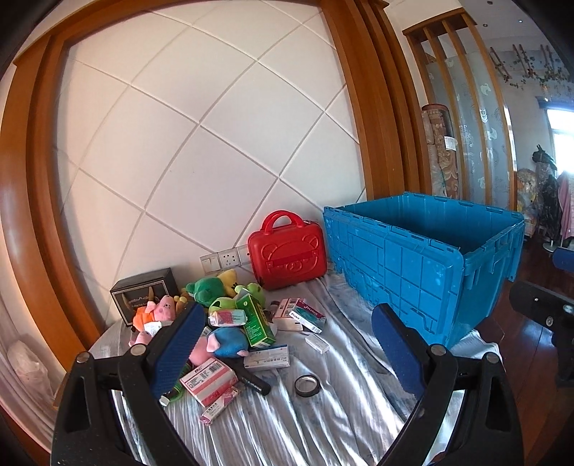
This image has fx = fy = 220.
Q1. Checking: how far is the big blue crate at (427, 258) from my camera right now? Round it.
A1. 32 centimetres

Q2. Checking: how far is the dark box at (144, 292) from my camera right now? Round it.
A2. 71 centimetres

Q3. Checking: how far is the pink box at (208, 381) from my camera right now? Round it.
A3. 41 centimetres

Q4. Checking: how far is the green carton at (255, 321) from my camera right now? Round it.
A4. 57 centimetres

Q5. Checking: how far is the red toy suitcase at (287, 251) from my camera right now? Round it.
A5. 84 centimetres

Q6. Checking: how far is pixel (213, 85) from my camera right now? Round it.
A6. 74 centimetres

